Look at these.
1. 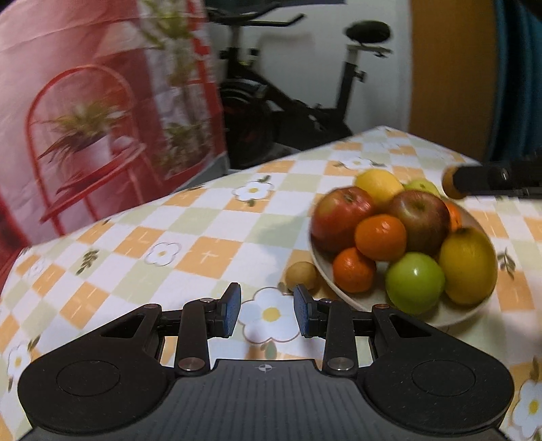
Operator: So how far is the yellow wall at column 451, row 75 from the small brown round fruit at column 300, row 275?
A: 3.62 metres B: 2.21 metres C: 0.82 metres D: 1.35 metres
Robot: C
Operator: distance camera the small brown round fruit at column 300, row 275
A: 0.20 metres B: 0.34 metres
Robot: A
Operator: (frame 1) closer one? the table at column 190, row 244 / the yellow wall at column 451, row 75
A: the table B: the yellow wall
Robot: A
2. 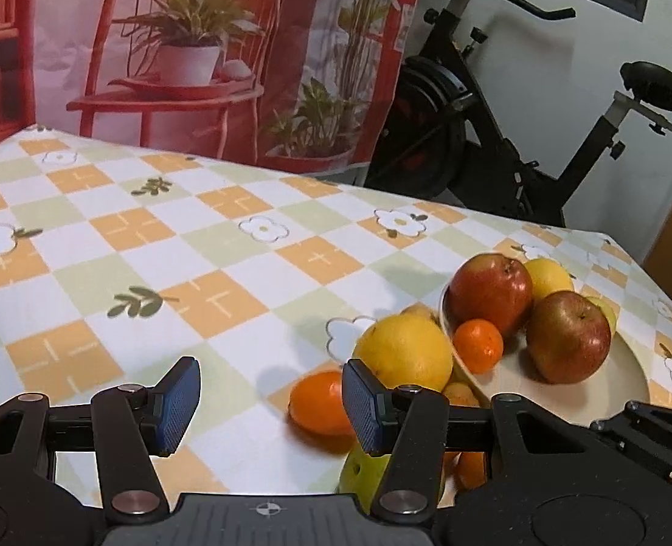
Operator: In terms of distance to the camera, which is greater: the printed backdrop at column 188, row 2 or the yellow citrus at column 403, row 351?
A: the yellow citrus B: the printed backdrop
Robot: B
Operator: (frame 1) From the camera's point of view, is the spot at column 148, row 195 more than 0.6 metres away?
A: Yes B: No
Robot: A
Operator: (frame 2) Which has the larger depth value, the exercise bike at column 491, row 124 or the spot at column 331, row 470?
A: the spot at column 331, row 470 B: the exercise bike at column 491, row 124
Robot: B
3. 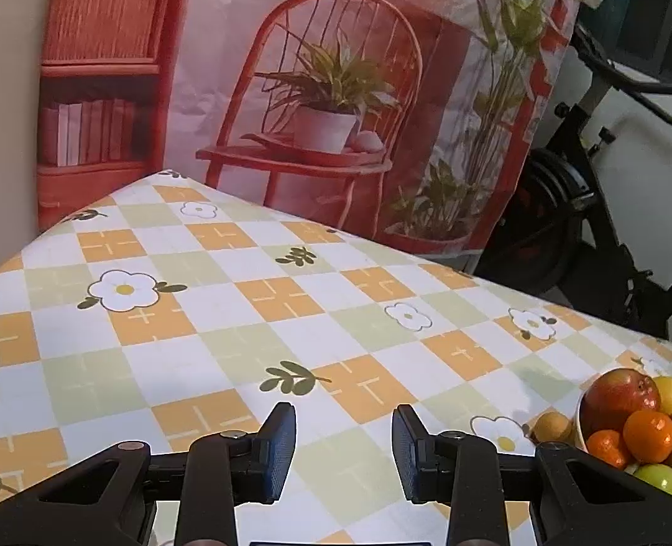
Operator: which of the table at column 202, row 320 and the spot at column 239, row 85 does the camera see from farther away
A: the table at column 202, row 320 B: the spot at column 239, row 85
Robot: B
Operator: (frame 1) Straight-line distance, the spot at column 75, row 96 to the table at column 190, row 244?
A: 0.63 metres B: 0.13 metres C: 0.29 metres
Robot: A
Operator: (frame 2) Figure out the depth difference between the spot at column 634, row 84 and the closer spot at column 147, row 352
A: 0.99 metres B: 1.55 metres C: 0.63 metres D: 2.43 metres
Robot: C
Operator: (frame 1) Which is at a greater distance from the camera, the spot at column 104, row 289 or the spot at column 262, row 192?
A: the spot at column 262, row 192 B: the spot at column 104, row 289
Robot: A
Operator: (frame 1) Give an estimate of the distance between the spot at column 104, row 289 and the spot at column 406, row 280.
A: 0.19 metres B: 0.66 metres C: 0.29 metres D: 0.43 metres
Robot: C
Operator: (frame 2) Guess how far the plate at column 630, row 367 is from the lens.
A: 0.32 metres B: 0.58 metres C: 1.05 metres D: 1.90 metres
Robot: A
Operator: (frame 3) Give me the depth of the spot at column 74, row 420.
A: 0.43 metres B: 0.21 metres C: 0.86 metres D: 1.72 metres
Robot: B
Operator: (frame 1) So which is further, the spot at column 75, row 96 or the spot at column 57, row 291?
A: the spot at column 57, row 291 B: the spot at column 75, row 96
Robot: B
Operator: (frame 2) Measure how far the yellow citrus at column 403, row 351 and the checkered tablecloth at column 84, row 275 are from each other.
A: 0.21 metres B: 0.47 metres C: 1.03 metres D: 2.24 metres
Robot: A
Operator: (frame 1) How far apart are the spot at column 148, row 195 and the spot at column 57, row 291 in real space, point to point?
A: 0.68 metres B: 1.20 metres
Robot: A
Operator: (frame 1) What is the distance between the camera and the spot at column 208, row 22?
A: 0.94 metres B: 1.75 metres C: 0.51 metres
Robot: A
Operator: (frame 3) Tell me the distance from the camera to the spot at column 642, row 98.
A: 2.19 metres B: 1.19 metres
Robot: B
